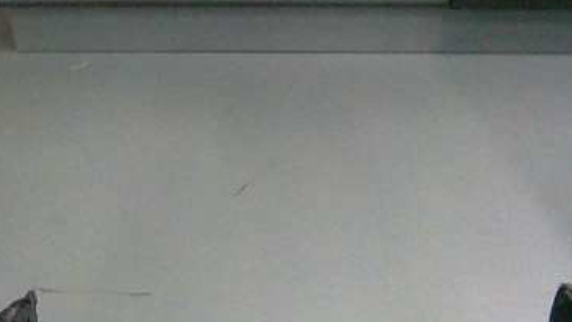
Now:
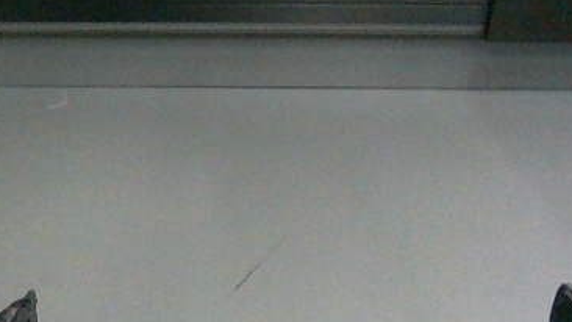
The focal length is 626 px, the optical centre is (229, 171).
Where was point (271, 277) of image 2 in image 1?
[264, 190]
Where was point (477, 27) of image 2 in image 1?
out of view
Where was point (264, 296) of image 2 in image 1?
[259, 203]
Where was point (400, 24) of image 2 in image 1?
out of view
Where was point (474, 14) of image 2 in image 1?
out of view
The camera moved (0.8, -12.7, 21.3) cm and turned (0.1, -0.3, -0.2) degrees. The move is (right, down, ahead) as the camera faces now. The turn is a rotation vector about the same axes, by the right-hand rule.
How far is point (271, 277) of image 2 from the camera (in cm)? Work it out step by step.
In image 1: (264, 190)
Lens distortion: small
Without the rotation = (264, 190) rotated by (-0.1, 0.3, 0.2) degrees = (267, 191)
Shift in y = 191 − 277 = -86 px
Pixels from centre = 191 − 171 = 20 px
Depth = (focal length × move down − pixels from centre × move ahead) / shift = (626 × (-12.7) − 20 × 21.3) / (-86) = (-7950.2 − 426) / (-86) = -8376.2 / (-86) = 97.4 cm
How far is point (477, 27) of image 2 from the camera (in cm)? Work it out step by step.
In image 1: out of view, so can't triangulate
Depth by eye ≈ 144.7 cm
